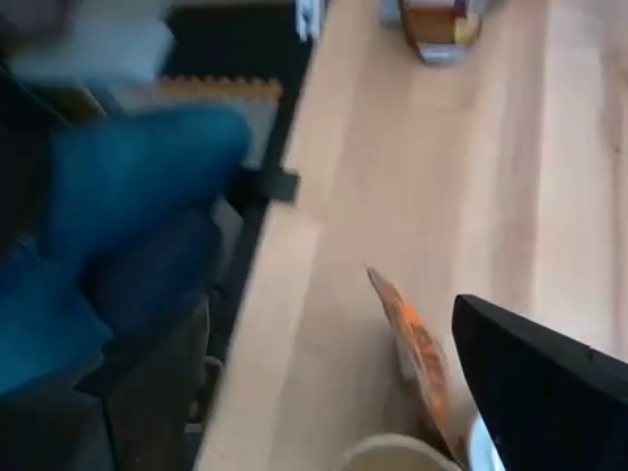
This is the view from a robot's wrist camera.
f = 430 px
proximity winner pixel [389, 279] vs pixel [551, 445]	pixel [551, 445]
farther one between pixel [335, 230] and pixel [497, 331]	pixel [335, 230]
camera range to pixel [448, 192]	30 cm
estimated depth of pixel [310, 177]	33 cm
